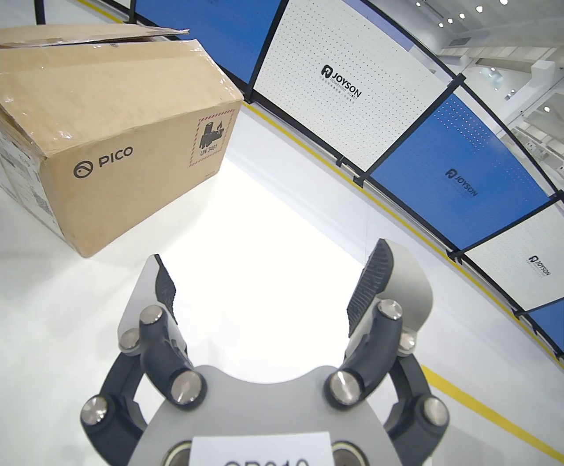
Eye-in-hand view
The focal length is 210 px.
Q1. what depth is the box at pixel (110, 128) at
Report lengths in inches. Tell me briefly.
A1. The distance between the lens and the box at pixel (110, 128) is 7.8 in.

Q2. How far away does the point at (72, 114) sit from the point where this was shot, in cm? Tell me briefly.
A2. From the viewpoint of this photo, the point at (72, 114) is 18.5 cm away.

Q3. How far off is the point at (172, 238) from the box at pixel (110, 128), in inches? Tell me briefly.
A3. The distance of the box at pixel (110, 128) from the point at (172, 238) is about 7.2 in.

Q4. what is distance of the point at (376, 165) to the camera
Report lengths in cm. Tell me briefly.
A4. In this image, the depth of the point at (376, 165) is roughly 214.7 cm.

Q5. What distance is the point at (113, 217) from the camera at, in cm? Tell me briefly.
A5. Looking through the camera, the point at (113, 217) is about 27.1 cm away.

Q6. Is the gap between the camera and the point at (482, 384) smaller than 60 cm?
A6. No.

